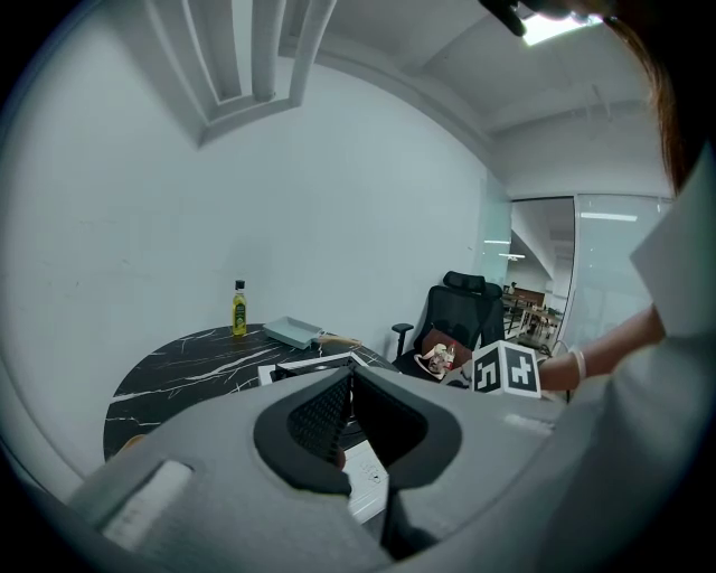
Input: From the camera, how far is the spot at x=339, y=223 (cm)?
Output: The depth is 100.6 cm.
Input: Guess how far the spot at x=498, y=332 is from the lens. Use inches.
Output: The camera is 50.5 in from the spot at x=498, y=332.
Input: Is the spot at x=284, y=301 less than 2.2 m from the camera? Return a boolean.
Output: true
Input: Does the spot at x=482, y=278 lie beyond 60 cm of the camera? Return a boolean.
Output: true
